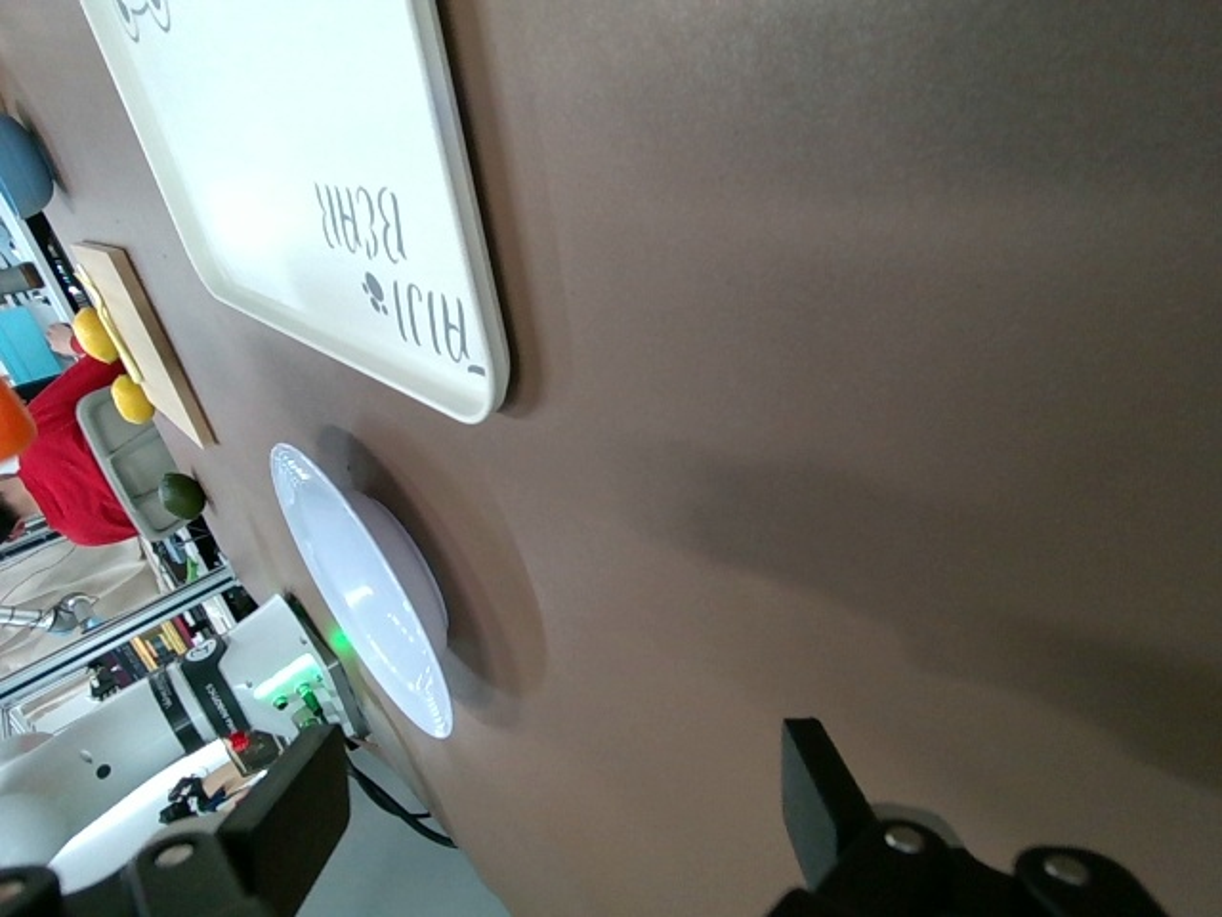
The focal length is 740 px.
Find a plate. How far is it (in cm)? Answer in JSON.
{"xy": [363, 591], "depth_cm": 54.9}
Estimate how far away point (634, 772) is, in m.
0.355
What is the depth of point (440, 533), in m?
0.418
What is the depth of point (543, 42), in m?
0.189
